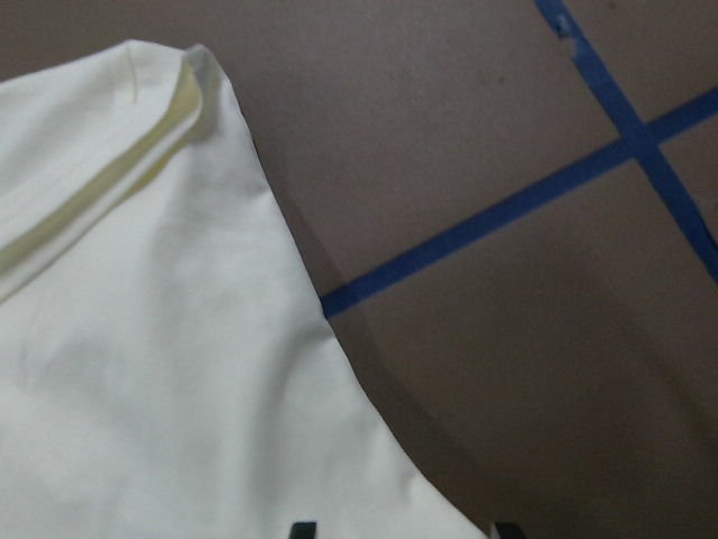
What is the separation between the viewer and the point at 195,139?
23.7 centimetres

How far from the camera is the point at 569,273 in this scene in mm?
208

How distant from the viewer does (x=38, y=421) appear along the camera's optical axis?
0.230 metres

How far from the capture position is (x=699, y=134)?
20.5 centimetres

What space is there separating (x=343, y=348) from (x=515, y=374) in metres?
0.071

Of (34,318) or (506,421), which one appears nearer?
(506,421)

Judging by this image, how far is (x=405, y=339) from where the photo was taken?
21.6 centimetres

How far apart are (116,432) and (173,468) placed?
1.20 inches

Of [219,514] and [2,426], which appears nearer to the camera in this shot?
[219,514]

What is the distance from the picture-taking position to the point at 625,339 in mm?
201

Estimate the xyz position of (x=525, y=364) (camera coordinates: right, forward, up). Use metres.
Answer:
(0.066, 0.206, -0.038)

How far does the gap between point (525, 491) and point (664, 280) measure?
0.098 metres

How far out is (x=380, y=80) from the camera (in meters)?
0.231

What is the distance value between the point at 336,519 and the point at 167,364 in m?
0.093

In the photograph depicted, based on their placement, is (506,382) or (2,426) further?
(2,426)

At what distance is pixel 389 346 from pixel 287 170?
0.091 metres

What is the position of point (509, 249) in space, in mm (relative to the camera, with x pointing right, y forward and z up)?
(61, 213, 7)

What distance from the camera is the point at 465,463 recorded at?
0.676ft

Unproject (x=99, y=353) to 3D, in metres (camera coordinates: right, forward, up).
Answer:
(-0.113, 0.224, -0.037)

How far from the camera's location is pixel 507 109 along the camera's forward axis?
0.219 metres

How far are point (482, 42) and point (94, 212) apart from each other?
190 mm
